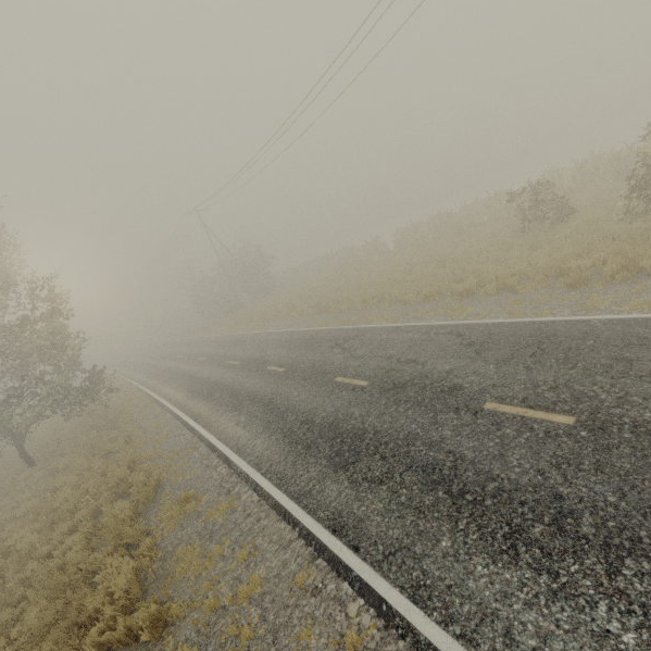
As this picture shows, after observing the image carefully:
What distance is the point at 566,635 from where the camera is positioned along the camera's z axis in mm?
3421

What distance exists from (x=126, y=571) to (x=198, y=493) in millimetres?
2489

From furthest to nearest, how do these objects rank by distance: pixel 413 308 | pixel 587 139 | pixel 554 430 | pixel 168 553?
1. pixel 587 139
2. pixel 413 308
3. pixel 168 553
4. pixel 554 430

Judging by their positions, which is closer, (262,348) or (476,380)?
(476,380)

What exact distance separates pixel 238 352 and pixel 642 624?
1867 cm

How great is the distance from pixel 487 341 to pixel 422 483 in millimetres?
4584

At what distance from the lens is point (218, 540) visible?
7121mm

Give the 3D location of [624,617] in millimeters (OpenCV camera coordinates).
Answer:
(2811, 2747, 3335)

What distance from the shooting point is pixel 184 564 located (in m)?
6.95

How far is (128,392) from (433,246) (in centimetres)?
2384

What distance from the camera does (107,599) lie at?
6761mm

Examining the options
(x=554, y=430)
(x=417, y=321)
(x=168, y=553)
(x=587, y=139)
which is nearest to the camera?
(x=554, y=430)

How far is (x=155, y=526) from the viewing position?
27.8 feet

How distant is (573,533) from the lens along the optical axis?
4135 mm

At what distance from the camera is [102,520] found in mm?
9525

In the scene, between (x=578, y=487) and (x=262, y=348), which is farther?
(x=262, y=348)

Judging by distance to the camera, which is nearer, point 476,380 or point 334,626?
point 334,626

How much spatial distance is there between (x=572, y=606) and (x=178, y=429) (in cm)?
1325

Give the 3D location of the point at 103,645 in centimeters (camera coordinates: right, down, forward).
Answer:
(-378, 544, 604)

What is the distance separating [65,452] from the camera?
57.4 ft

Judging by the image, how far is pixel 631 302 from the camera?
7733mm
